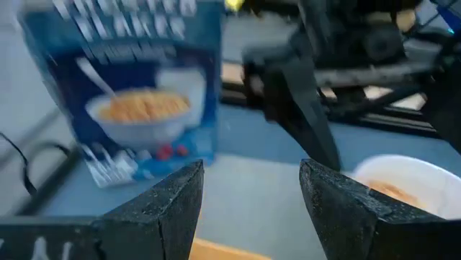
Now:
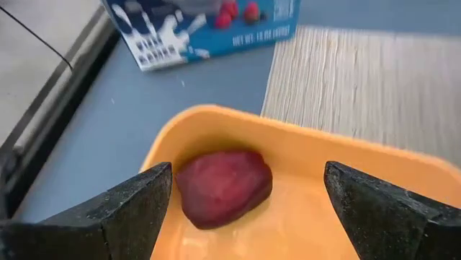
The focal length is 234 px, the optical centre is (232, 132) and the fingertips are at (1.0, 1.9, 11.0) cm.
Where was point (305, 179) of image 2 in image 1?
out of view
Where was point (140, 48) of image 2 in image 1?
[100, 173]
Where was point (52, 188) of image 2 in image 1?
out of view
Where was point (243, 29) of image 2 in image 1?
[177, 160]
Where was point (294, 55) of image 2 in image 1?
[213, 176]
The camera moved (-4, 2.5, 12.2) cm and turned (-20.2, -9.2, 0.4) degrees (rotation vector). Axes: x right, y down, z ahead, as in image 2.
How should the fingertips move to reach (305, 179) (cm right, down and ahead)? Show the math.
In image 1: out of view, so can't triangulate
Depth by eye ≈ 21.0 cm
Right of the camera = (x - centre x) * depth / focal length = (305 - 232) * 21.0 / 234 = 6.6 cm
Down from the camera = (y - centre y) * depth / focal length = (179 - 132) * 21.0 / 234 = 4.2 cm
From the fingertips = (right, down, depth) - fingertips = (6.6, 4.2, 21.0) - (1.0, 1.9, 11.0) = (5.6, 2.3, 10.0) cm
Would closing now pinch that exact spot? no
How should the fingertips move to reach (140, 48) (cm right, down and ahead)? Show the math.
In image 1: (100, 173)
Lens distortion: small
Corrected for the turn = (100, 173) rotated by (20.2, 9.2, -0.4) degrees = (146, 90)
Shift in y = 90 - 48 = 42 px
Pixels from centre = 90 - 132 = -42 px
Depth = (focal length * move down - pixels from centre * move ahead) / shift = (234 * 2.5 - (-42) * 12.2) / 42 = (585 - (-512.4)) / 42 = 1097.4 / 42 = 26.1 cm
Right of the camera = (x - centre x) * depth / focal length = (140 - 232) * 26.1 / 234 = -10.3 cm
Down from the camera = (y - centre y) * depth / focal length = (48 - 132) * 26.1 / 234 = -9.4 cm
From the fingertips = (right, down, depth) - fingertips = (-10.3, -9.4, 26.1) - (1.0, 1.9, 11.0) = (-11.3, -11.3, 15.1) cm
Would closing now pinch that exact spot? no
